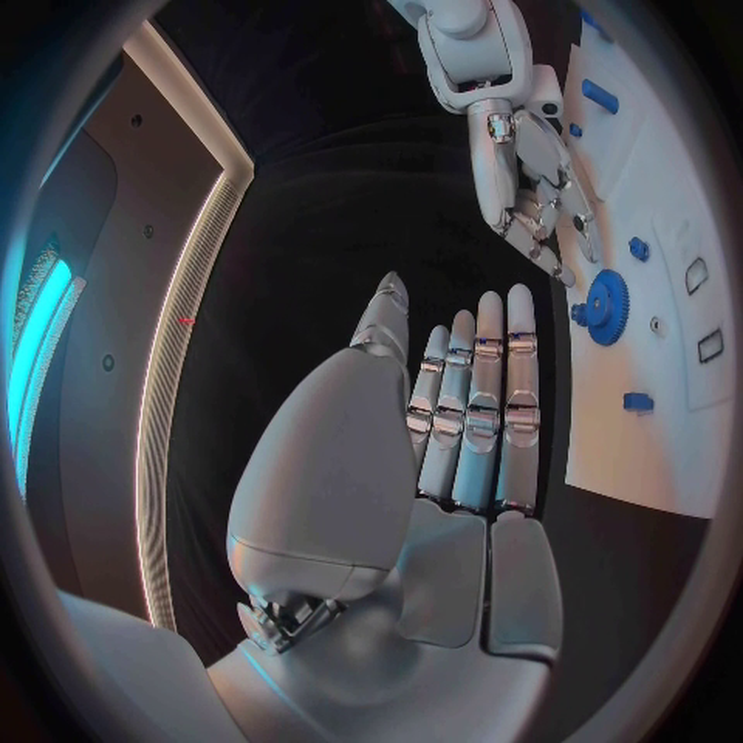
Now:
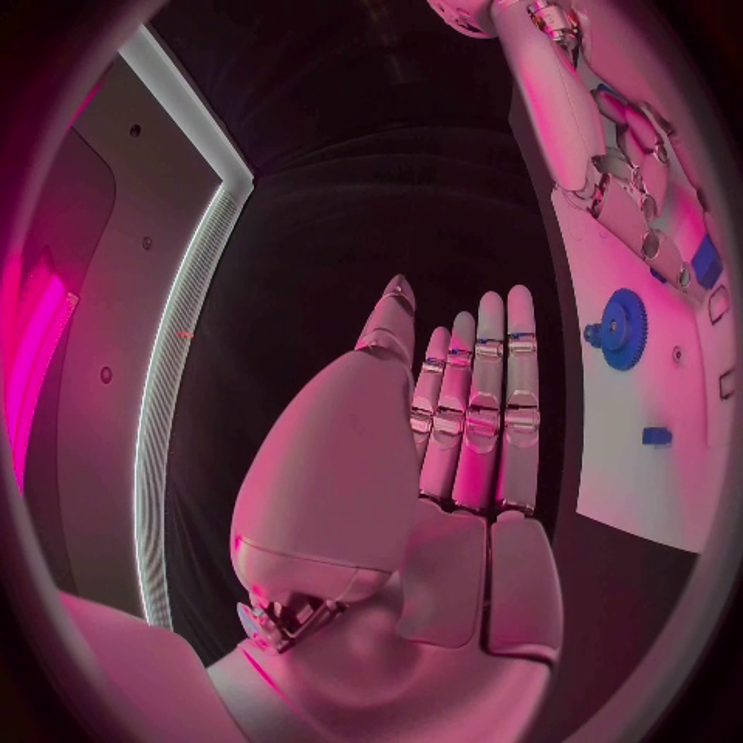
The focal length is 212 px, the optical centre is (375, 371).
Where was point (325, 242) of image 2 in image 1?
[327, 229]
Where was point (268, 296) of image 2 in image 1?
[270, 282]
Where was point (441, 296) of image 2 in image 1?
[440, 283]
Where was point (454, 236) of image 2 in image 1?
[453, 225]
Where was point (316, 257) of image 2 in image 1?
[317, 244]
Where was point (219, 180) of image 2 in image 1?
[220, 168]
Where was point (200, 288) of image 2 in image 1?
[201, 275]
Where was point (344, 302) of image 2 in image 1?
[345, 288]
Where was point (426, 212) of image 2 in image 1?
[426, 202]
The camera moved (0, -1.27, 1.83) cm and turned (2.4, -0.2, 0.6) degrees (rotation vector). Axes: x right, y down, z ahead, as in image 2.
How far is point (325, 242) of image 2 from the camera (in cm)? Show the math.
Same point in image 1: (327, 229)
Lens distortion: too large to triangulate
Estimated depth ≈ 79.8 cm
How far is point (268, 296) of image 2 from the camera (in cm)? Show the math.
Same point in image 1: (270, 282)
Lens distortion: too large to triangulate
Estimated depth ≈ 83.3 cm
